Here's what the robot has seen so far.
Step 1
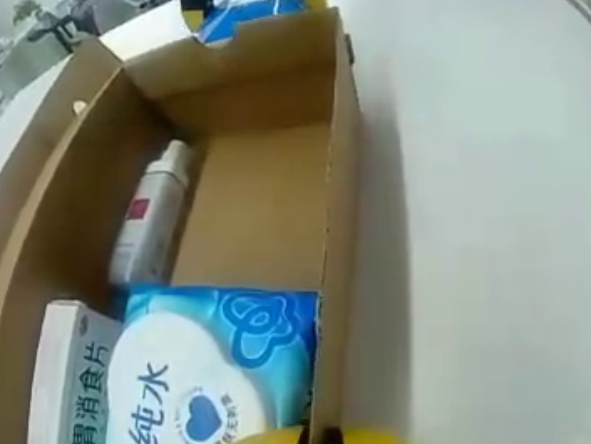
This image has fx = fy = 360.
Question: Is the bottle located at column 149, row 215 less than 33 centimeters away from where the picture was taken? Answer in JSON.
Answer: {"value": true}

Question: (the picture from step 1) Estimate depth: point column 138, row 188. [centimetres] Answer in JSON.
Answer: {"value_cm": 22.2}

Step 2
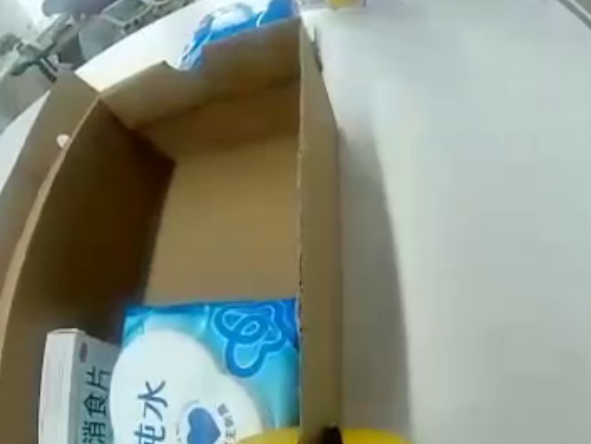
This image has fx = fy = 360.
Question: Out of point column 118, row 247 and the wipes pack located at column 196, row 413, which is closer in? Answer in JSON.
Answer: {"value": "wipes pack located at column 196, row 413"}

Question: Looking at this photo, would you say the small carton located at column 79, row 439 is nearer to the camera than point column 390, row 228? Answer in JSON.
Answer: {"value": true}

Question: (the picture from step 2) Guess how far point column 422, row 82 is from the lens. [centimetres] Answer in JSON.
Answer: {"value_cm": 24.6}

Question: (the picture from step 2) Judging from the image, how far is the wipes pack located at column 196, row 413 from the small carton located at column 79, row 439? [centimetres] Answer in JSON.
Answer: {"value_cm": 7.9}

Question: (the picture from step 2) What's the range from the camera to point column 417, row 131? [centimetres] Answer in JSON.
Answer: {"value_cm": 22.2}

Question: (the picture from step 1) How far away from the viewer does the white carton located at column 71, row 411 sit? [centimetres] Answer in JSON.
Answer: {"value_cm": 12.4}

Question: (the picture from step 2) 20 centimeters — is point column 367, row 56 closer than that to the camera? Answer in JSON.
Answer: {"value": false}

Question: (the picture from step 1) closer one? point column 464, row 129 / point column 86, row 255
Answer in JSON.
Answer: {"value": "point column 86, row 255"}

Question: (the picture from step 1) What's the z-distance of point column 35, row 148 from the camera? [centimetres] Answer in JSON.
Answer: {"value_cm": 27.5}

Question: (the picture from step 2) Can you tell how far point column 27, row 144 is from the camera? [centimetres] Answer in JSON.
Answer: {"value_cm": 25.7}

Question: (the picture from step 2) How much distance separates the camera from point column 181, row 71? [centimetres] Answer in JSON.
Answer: {"value_cm": 20.5}

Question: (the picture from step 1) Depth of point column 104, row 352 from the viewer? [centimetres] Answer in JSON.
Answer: {"value_cm": 15.5}

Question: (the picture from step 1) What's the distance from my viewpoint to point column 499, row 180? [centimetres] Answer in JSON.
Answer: {"value_cm": 18.7}

